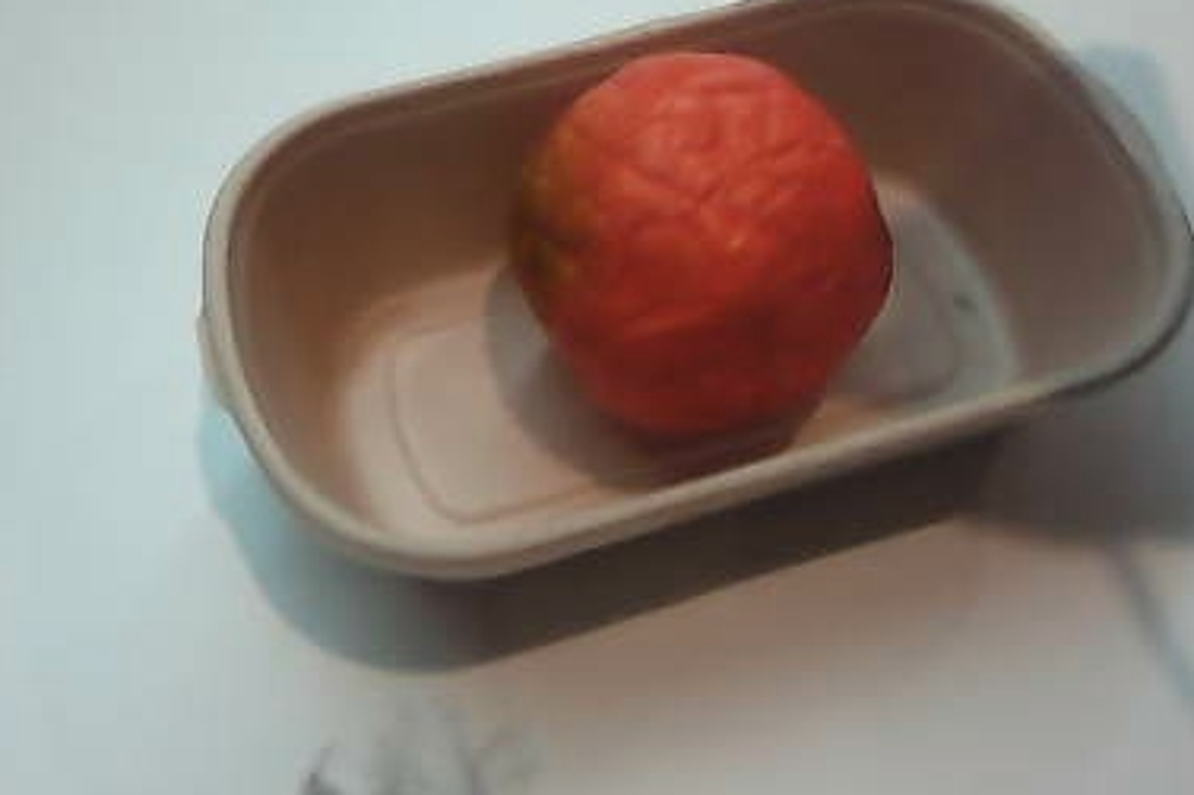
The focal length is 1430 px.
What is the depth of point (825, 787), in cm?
26.9
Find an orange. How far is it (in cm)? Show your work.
Position in the image: (701, 245)
Opposite edges: (598, 87), (809, 403)
Apparent size = sqrt((809 - 598)^2 + (403 - 87)^2) = 380 px
Physical size: about 7.6 cm
Distance from the camera = focal length * physical size / apparent size = 1430 * 7.6 / 380 = 28.6 cm
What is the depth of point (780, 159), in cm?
26.5
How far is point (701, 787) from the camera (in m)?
0.27
